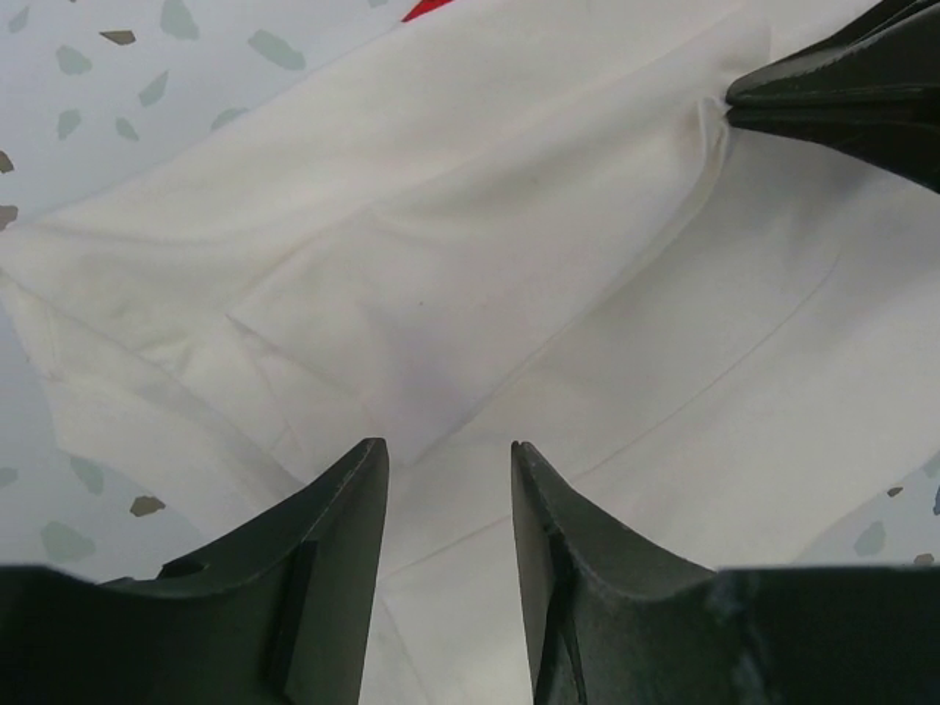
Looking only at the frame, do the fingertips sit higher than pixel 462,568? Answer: yes
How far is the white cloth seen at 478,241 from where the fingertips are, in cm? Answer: 8.5
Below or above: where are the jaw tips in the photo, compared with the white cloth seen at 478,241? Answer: below
